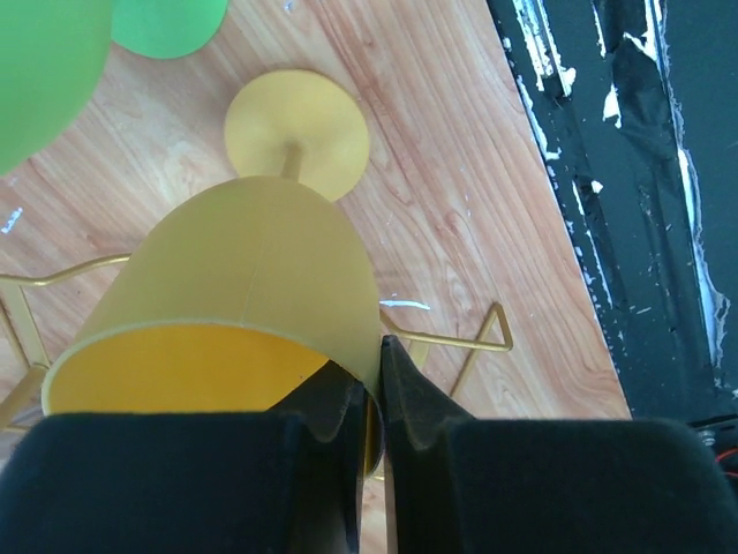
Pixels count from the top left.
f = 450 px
How far is the spot at pixel column 233, row 196 from me, looking through this camera? Roughly is fine. Reply in plain English. Roughly 12 centimeters.
How far back from the lens is the spot at pixel column 379, row 91? Roughly is fine. Reply in plain English. It's about 22 centimeters away.
From where the camera stands, is the spot at pixel column 667, row 331 or the spot at pixel column 361, row 321 closer? Reply in plain English. The spot at pixel column 361, row 321 is the nearer one.
